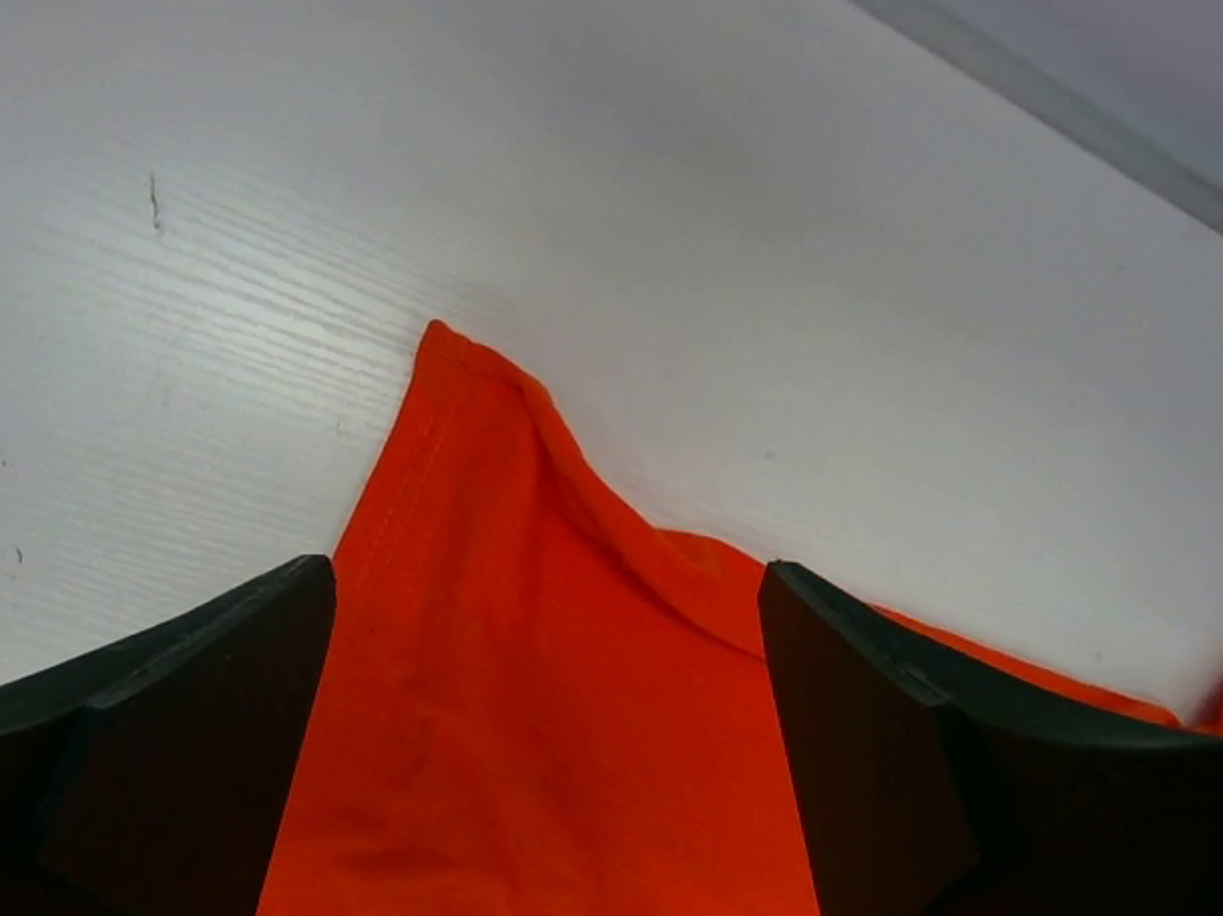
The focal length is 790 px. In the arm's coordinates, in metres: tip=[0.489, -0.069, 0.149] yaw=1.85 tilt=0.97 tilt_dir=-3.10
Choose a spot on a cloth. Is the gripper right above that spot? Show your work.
Cloth: pixel (543, 770)
Spot straight below the gripper: (437, 552)
Error right in the picture ≈ 0.038 m
Error up in the picture ≈ -0.078 m
Picture right, in the arm's axes = (cos(yaw), sin(yaw)) = (cos(1.85), sin(1.85)) = (-0.276, 0.961)
Picture up, in the arm's axes = (-sin(yaw), cos(yaw)) = (-0.961, -0.276)
Move = error right · picture right + error up · picture up = 0.038 · (-0.276, 0.961) + (-0.078) · (-0.961, -0.276) = (0.064, 0.058) m
Target = tip + move = (0.489, -0.069) + (0.064, 0.058) = (0.553, -0.011) m
Length of the move = √(0.064² + 0.058²) = 0.086 m
Lined up (within 0.02 m)? 0.086 ≥ 0.02, so no
